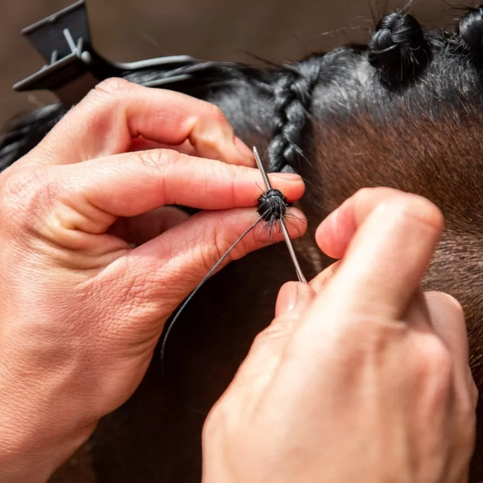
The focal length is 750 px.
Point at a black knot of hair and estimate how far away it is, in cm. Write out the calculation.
Location: (398, 49)
Endpoints: (396, 88), (400, 12)
Span in pixels = √((400 − 396)² + (88 − 12)²) = 76 px
True span ≈ 2.7 cm
Distance from the camera = focal length × true span / span in pixels = 750 × 2.7 / 76 = 26.6 cm
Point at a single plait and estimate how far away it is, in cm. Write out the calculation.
Location: (292, 113)
Endpoints: (279, 171), (304, 60)
Span in pixels = √((304 − 279)² + (171 − 60)²) = 114 px
True span ≈ 4.2 cm
Distance from the camera = focal length × true span / span in pixels = 750 × 4.2 / 114 = 27.6 cm
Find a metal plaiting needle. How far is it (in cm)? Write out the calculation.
Location: (281, 220)
Endpoints: (253, 146), (303, 282)
Span in pixels = √((303 − 253)² + (282 − 146)²) = 145 px
True span ≈ 5.0 cm
Distance from the camera = focal length × true span / span in pixels = 750 × 5.0 / 145 = 25.9 cm
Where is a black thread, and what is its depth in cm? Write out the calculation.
Location: (267, 215)
Endpoints: (162, 372), (277, 190)
Span in pixels = √((277 − 162)² + (372 − 190)²) = 215 px
True span ≈ 7.5 cm
Distance from the camera = focal length × true span / span in pixels = 750 × 7.5 / 215 = 26.2 cm
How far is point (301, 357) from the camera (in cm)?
21.1
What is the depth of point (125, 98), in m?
0.281
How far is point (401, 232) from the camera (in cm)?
21.5
